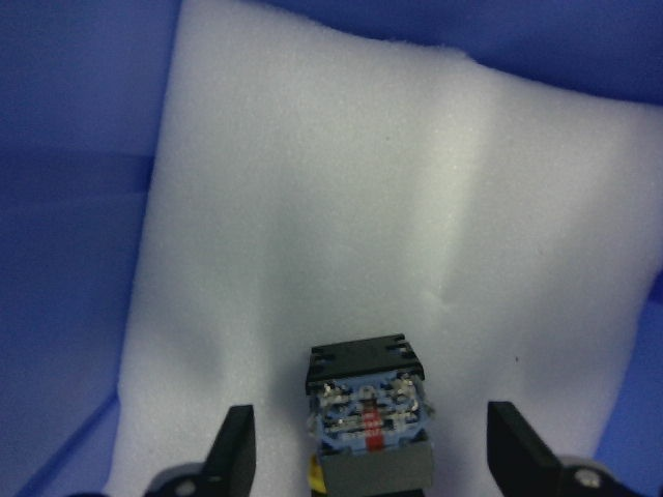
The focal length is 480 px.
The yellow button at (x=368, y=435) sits 2.3 centimeters from the gripper's fingertips.
